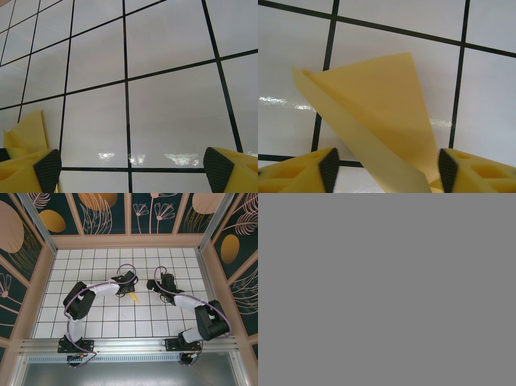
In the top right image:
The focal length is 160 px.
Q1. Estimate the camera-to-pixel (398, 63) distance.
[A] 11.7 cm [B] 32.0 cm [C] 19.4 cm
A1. [A] 11.7 cm

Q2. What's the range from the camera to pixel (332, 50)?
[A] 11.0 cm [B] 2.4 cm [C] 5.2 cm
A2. [A] 11.0 cm

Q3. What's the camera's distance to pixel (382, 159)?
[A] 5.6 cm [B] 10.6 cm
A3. [B] 10.6 cm

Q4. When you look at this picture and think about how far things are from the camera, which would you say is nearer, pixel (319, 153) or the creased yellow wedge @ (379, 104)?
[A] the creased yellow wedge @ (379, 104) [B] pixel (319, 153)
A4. [B] pixel (319, 153)

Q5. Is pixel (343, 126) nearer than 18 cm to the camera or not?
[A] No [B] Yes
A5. [B] Yes

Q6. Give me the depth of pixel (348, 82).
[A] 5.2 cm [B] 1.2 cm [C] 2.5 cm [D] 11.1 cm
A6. [D] 11.1 cm

